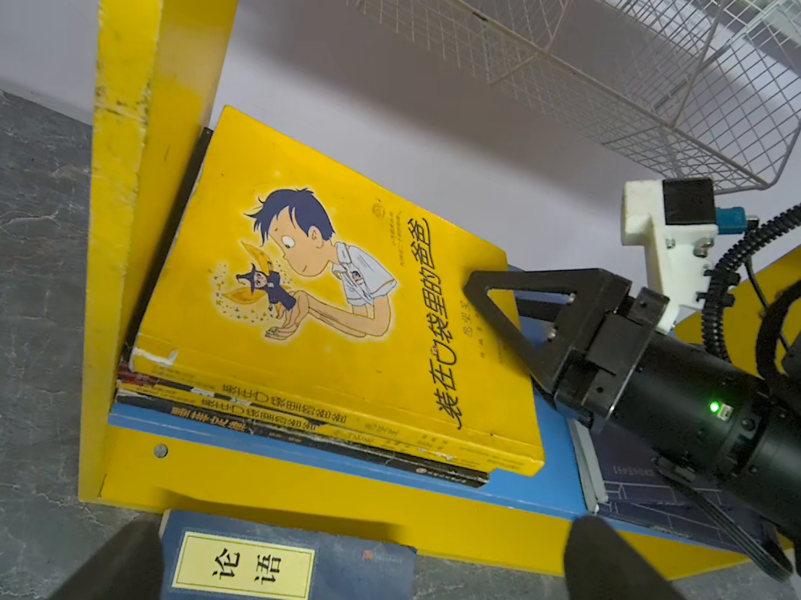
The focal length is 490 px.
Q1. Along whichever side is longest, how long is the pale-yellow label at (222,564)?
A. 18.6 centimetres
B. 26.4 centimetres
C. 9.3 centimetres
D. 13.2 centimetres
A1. C. 9.3 centimetres

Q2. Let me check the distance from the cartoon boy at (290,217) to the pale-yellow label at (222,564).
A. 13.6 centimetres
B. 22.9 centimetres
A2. B. 22.9 centimetres

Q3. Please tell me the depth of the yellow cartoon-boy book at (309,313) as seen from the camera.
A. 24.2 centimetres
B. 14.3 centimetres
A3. A. 24.2 centimetres

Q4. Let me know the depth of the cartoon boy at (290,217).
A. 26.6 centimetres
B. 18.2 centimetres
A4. A. 26.6 centimetres

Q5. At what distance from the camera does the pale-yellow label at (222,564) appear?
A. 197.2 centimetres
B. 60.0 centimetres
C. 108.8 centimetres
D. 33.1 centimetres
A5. D. 33.1 centimetres

